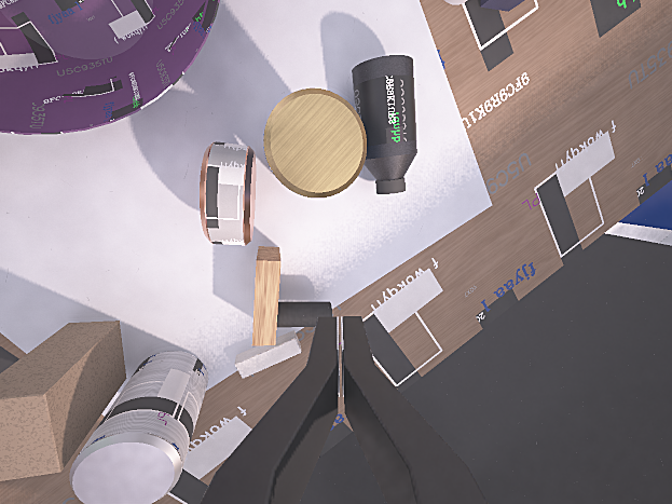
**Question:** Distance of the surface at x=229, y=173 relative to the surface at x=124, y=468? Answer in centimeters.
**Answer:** 23.3

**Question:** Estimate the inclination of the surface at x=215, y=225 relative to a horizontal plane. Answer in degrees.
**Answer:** 28

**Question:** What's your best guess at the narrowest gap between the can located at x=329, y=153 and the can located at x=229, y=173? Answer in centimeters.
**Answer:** 0.9

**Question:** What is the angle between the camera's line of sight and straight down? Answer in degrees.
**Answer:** 20

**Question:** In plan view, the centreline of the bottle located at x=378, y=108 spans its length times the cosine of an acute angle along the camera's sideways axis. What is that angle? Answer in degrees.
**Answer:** 83

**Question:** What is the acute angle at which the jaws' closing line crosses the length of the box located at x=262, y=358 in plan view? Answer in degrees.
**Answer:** 18

